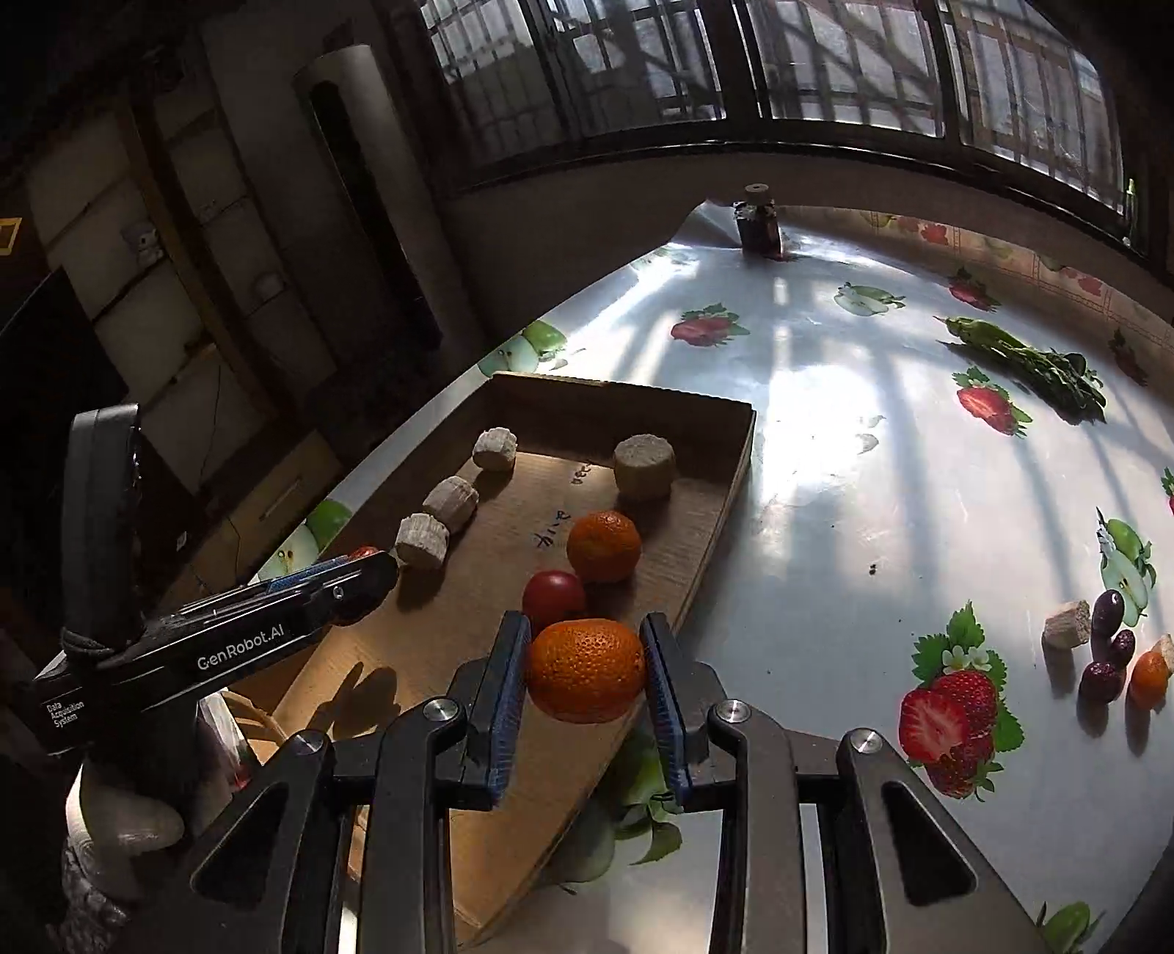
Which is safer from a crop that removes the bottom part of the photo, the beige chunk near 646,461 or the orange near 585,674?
The beige chunk
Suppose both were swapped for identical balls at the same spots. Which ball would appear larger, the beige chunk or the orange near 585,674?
The orange
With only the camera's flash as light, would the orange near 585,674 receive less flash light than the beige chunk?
No
